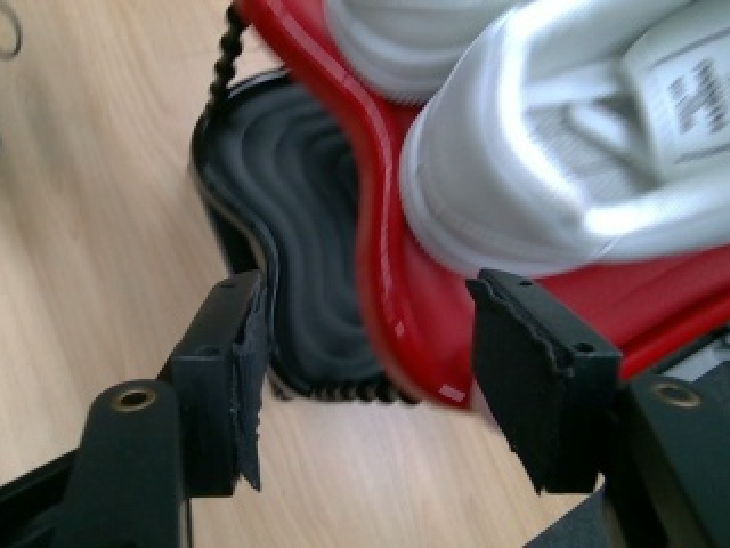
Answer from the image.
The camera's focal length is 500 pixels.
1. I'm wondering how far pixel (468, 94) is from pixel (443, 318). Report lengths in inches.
~4 inches.
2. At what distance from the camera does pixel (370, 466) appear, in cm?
~51 centimetres.
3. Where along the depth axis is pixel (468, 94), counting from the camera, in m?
~0.17 metres.
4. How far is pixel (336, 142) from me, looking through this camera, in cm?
~44 centimetres.
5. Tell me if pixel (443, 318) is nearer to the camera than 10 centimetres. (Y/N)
N.
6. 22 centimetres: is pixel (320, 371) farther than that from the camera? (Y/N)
Y.
